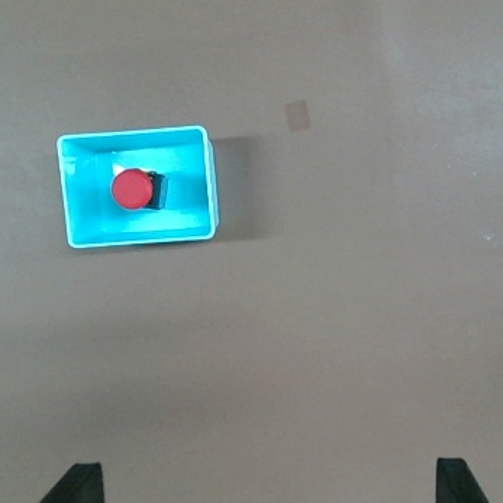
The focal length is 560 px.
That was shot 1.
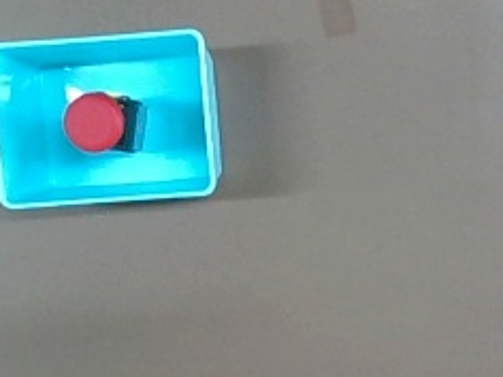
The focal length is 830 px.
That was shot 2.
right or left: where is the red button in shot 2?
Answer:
left
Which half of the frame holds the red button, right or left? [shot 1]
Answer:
left
